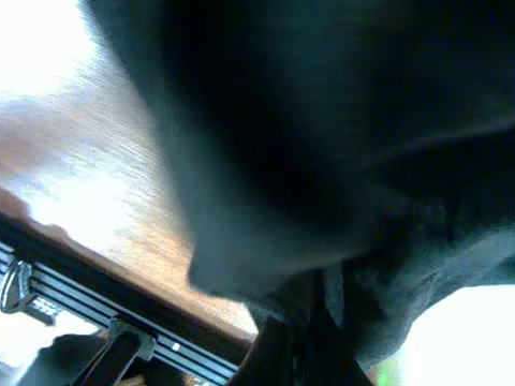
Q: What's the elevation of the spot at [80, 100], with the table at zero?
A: 0.0 centimeters
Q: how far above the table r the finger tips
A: 11.6 centimeters
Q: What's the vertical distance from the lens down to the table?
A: 17.5 centimeters
